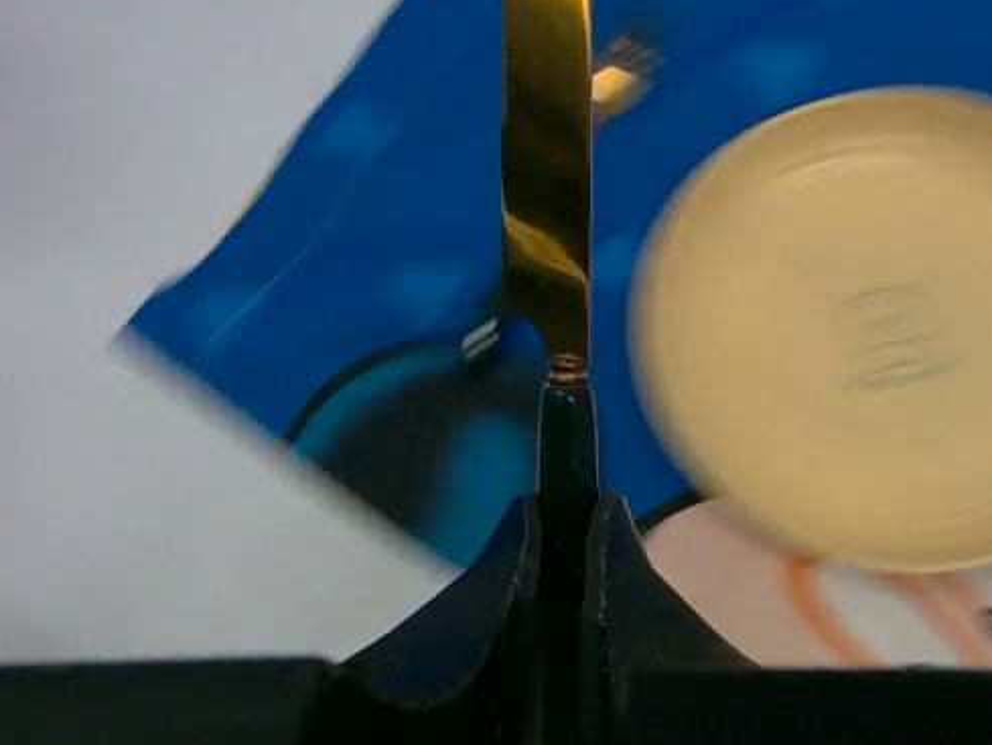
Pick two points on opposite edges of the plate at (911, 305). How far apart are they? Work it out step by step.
Actual span ≈ 20.1 cm
Opposite edges: (910, 88), (910, 571)
Span in the image = 571 - 88 = 483 px
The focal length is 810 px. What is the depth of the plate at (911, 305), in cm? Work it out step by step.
Depth = focal length * actual span / span in the image = 810 * 20.1 / 483 = 33.7 cm
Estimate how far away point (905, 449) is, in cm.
31.8
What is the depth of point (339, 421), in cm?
35.8
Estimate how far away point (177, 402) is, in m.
0.373
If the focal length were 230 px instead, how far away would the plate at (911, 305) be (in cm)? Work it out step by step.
Depth = focal length * actual span / span in the image = 230 * 20.1 / 483 = 9.6 cm
